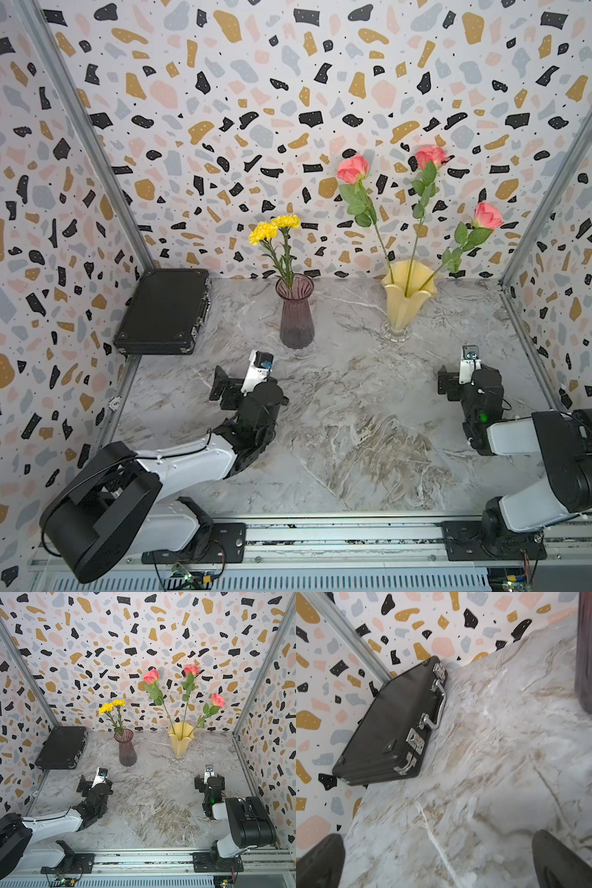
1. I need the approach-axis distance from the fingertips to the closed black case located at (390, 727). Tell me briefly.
The closed black case located at (390, 727): 28.2 centimeters.
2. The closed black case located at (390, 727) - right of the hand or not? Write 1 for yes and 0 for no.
0
